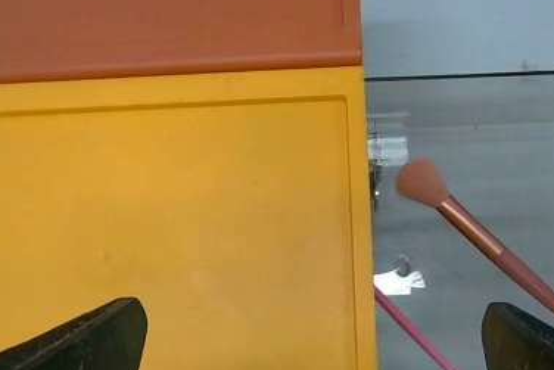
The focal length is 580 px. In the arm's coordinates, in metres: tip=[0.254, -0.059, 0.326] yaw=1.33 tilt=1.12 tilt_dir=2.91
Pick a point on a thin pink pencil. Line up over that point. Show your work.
Thin pink pencil: at (420, 339)
Spot straight below the gripper: (325, 337)
Error right in the picture ≈ 0.067 m
Error up in the picture ≈ 0.017 m
Picture right, in the arm's axes = (cos(yaw), sin(yaw)) = (cos(1.33), sin(1.33)) = (0.238, 0.971)
Picture up, in the arm's axes = (-sin(yaw), cos(yaw)) = (-0.971, 0.238)
Move = error right × picture right + error up × picture up = 0.067 × (0.238, 0.971) + 0.017 × (-0.971, 0.238) = (-0.001, 0.069) m
Goal = tip + move = (0.254, -0.059) + (-0.001, 0.069) = (0.253, 0.010) m
Length of the move = √((-0.001)² + 0.069²) = 0.069 m
Lined up to begin with (within 0.02 m)? 0.069 ≥ 0.02, so no
